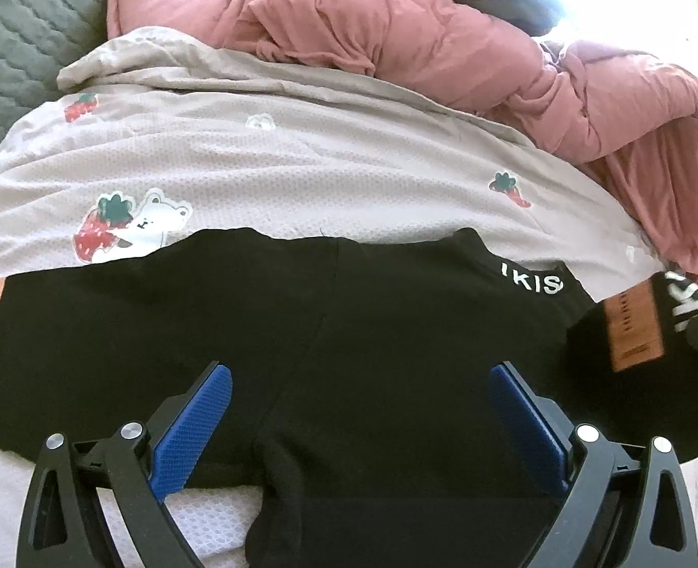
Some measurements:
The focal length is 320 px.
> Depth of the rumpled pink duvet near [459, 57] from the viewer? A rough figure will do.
roughly 34 cm
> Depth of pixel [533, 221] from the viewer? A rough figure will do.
roughly 33 cm
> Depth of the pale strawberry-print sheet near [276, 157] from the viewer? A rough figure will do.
roughly 27 cm
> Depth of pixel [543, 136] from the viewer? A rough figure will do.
roughly 39 cm
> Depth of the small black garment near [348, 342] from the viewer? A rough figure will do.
roughly 18 cm
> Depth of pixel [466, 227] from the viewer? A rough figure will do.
roughly 28 cm
